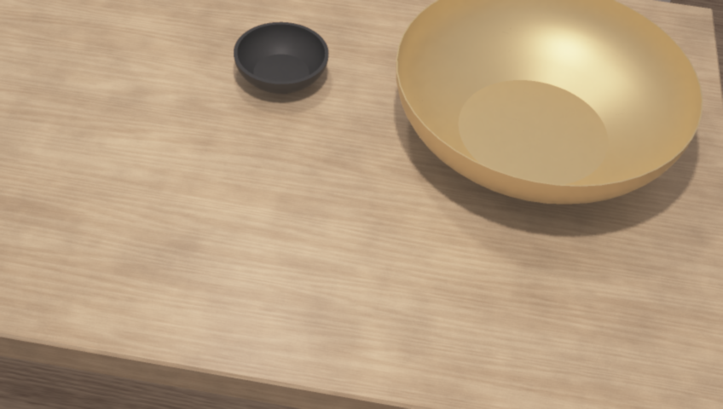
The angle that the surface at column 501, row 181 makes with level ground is 80 degrees.
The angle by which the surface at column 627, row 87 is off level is 34 degrees.
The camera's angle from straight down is 41 degrees.
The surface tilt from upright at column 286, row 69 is 90 degrees.
